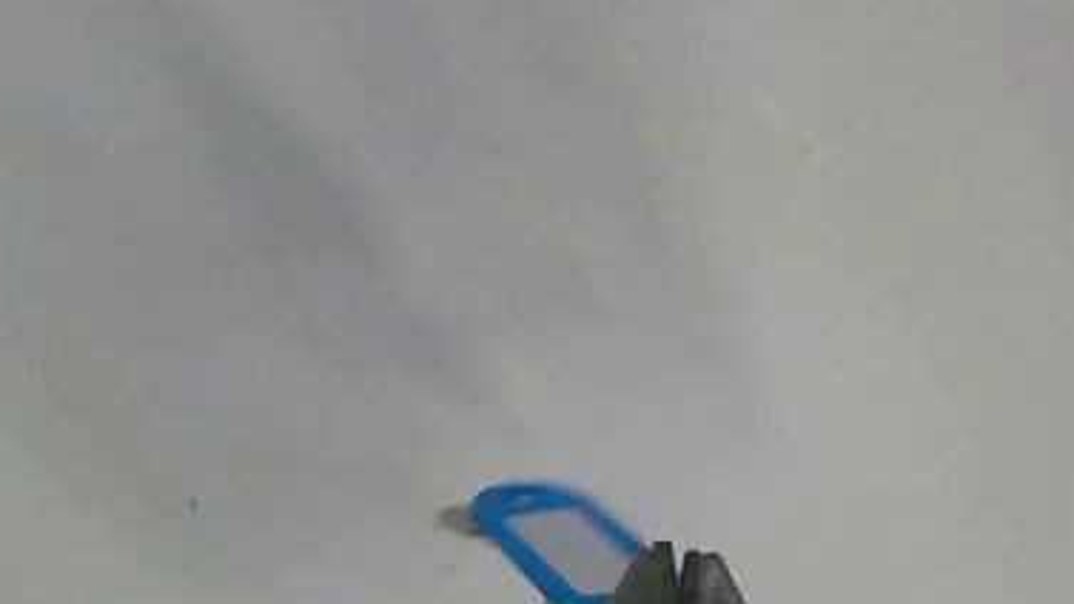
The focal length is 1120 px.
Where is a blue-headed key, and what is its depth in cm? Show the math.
Location: (559, 542)
Edges: (517, 568), (575, 490)
Span in pixels = sqrt((575 - 517)^2 + (568 - 490)^2) = 97 px
True span ≈ 2.2 cm
Distance = focal length * true span / span in pixels = 1120 * 2.2 / 97 = 25.4 cm
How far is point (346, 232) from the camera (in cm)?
21.6
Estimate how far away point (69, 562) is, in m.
0.240
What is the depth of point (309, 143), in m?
0.209
